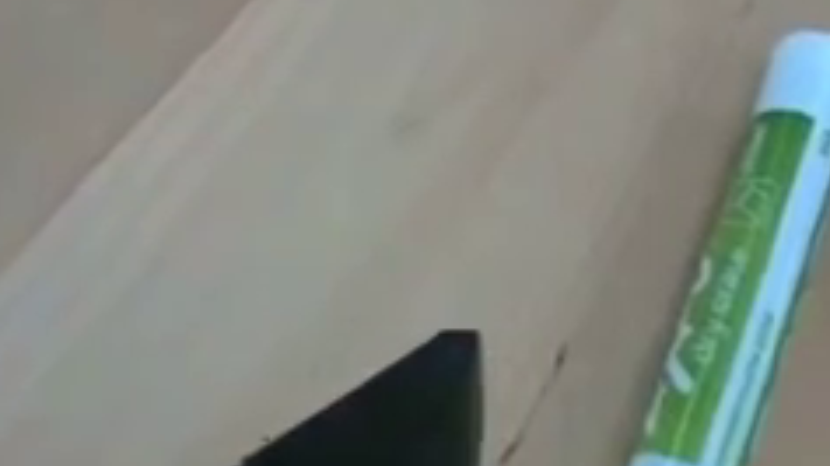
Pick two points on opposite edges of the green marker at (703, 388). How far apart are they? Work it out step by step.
True size ≈ 1.7 cm
Edges: (661, 375), (765, 407)
Size in the image = √((765 − 661)² + (407 − 375)²) = 109 px
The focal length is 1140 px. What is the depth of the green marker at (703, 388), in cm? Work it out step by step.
Distance = focal length × true size ÷ size in the image = 1140 × 1.7 ÷ 109 = 17.8 cm
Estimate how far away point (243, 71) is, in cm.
17.7
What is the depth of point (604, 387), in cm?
18.2
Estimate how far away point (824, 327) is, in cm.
20.1
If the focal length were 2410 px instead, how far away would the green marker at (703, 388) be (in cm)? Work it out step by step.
Distance = focal length × true size ÷ size in the image = 2410 × 1.7 ÷ 109 = 37.6 cm
